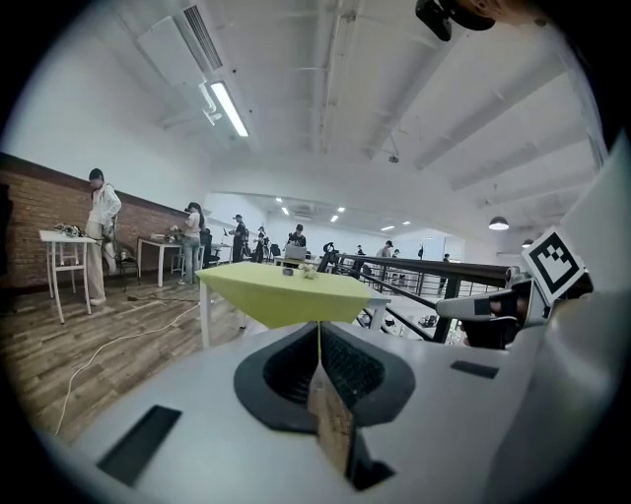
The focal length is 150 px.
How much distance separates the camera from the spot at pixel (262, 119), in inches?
Approximately 89.1 in
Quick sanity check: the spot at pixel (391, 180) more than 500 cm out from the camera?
No
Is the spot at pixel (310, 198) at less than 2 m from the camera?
No
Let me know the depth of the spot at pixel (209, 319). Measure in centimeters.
Approximately 77.5 cm
